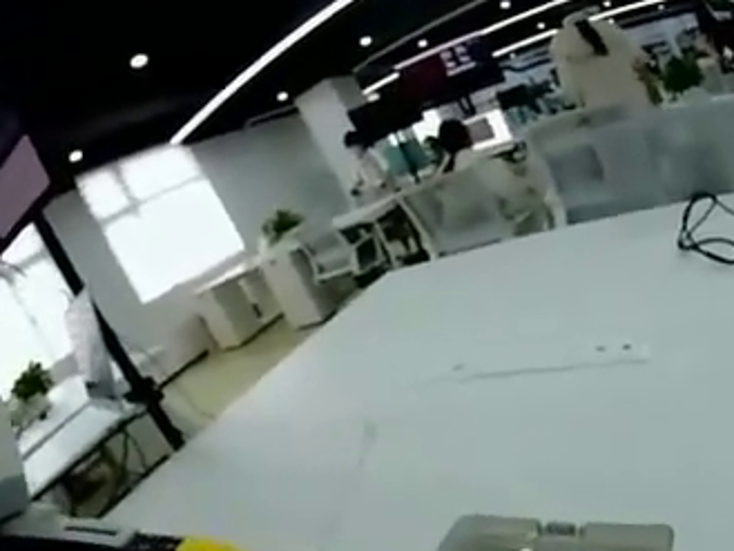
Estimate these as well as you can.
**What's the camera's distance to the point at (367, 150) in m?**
4.22 m

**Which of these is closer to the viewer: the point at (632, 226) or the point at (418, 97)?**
The point at (632, 226)

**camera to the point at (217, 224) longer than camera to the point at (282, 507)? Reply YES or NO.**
YES

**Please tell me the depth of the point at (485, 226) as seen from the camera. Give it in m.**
2.20 m

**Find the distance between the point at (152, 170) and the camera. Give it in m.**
5.38 m

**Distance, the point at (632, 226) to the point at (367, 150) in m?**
3.55 m

